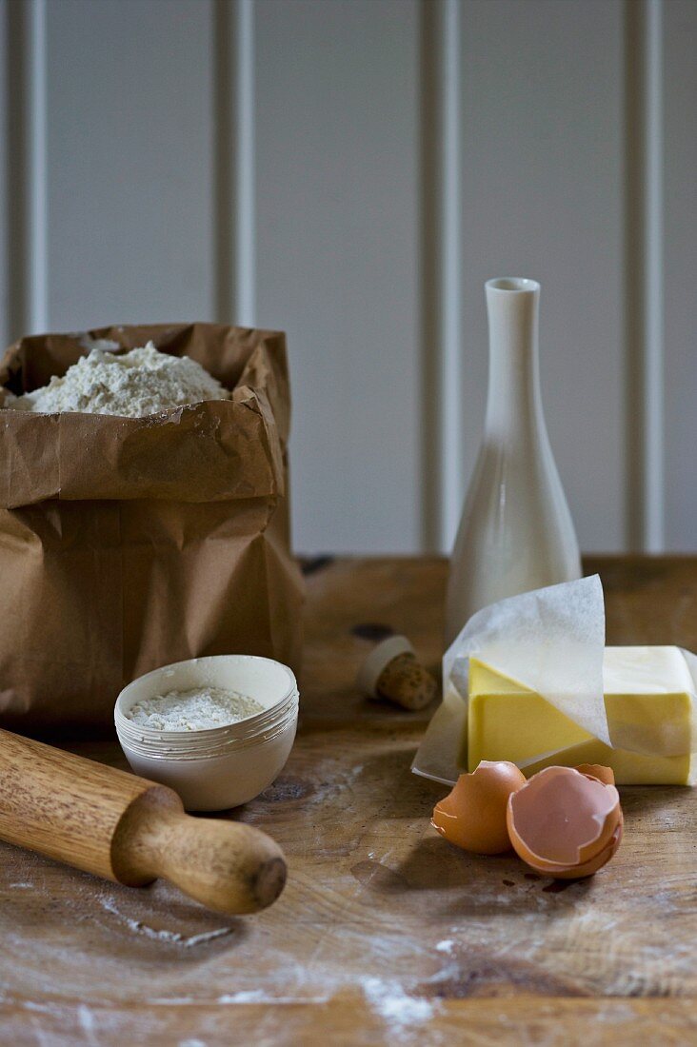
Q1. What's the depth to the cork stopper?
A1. The cork stopper sits about 89.5 cm away.

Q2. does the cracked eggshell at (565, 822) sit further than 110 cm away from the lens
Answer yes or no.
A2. No

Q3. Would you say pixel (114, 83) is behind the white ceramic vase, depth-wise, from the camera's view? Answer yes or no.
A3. Yes

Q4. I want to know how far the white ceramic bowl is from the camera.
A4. 74.5 cm or so.

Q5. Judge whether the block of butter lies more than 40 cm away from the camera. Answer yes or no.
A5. Yes

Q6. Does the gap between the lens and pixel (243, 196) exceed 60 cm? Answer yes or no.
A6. Yes

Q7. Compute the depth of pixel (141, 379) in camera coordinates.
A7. Its depth is about 83.8 cm.

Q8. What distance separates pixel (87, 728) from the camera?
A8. The camera is 85.4 cm from pixel (87, 728).

